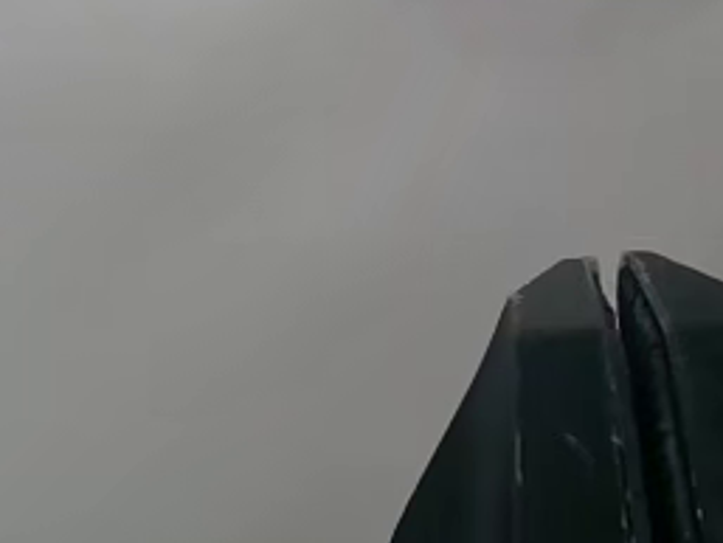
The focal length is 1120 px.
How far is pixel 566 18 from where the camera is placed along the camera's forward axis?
0.755 feet

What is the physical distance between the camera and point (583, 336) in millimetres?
75

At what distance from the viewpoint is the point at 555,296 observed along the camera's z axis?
8.2cm

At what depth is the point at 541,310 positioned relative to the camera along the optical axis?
80 millimetres

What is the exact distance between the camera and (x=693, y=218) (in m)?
0.185

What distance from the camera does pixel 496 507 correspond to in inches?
2.52

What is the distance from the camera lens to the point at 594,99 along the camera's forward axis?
210 millimetres

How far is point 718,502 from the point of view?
0.208 feet
